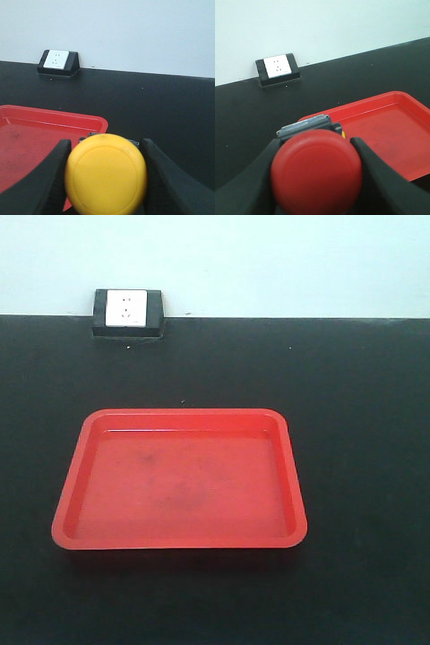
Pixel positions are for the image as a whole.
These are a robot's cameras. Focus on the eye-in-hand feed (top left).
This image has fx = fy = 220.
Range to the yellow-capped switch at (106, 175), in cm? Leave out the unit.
9.9
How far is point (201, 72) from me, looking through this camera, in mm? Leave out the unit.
809
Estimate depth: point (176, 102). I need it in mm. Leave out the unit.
677
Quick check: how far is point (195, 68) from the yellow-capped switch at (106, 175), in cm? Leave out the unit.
79.4
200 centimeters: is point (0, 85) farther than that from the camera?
No
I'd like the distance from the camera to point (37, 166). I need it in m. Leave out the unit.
0.090
